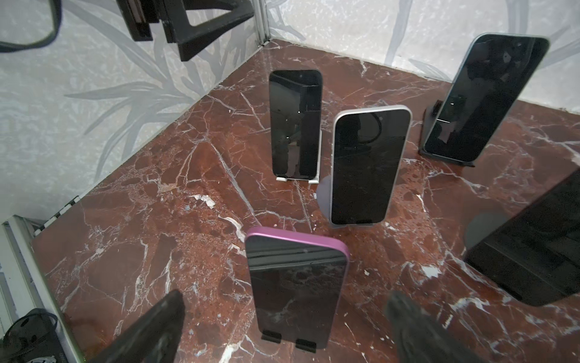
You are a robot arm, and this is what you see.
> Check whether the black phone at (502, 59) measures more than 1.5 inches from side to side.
yes
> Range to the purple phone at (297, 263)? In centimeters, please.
14.1
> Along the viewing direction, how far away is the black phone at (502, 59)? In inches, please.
9.5
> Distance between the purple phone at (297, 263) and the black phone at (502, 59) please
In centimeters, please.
33.0
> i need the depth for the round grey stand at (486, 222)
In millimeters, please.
278
